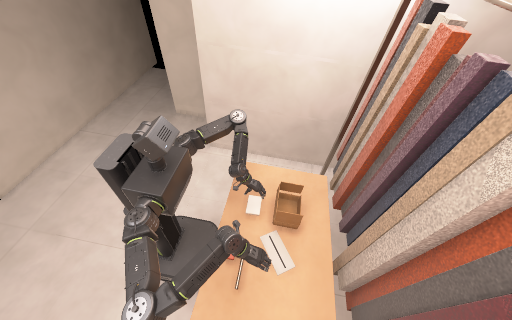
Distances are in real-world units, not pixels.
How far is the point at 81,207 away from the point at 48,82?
4.479ft

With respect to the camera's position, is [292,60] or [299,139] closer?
[292,60]

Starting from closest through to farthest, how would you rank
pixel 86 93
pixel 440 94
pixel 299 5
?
pixel 440 94
pixel 299 5
pixel 86 93

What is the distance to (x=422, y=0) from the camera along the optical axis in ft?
3.121

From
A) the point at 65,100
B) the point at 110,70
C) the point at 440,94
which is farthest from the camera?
the point at 110,70

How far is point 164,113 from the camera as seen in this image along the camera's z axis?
2995 mm

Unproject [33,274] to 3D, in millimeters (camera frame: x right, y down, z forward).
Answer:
(-1667, 858, 1601)

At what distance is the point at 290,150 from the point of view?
244.3 centimetres

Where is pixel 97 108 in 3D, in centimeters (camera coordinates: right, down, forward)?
(-211.9, -68.9, 285.7)

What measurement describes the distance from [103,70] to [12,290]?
251.7 cm

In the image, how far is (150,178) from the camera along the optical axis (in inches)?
33.55

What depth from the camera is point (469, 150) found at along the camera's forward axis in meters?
0.515

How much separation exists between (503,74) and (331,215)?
5.728ft

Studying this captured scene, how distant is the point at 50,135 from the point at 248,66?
2285 millimetres

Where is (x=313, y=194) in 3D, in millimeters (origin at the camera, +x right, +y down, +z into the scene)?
(355, 213, 1319)

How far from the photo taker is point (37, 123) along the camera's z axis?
85.49 inches

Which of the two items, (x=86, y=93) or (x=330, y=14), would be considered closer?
(x=330, y=14)

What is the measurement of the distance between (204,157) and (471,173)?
2.283 m

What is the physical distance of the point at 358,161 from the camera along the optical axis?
48.97 inches

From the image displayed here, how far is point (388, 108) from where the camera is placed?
3.312 feet

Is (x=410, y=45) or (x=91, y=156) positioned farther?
(x=91, y=156)

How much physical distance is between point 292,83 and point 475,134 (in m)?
1.495

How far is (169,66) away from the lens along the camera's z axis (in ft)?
8.277
